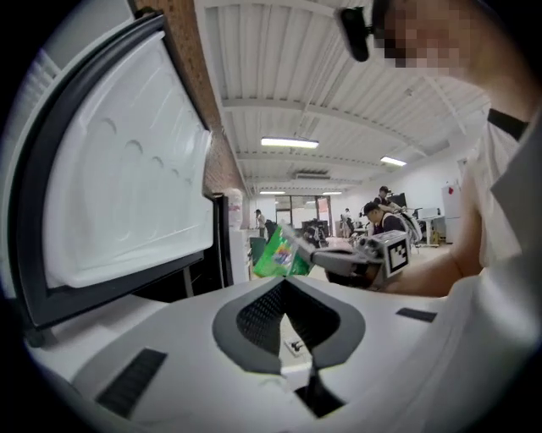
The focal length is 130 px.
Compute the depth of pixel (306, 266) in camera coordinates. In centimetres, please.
23.6
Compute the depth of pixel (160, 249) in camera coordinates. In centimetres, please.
19.4
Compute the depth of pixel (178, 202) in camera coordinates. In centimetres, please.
25.8
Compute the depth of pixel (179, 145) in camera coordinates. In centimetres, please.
24.2
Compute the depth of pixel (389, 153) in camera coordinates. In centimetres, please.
298.5
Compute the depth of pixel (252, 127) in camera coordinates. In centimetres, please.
227.1
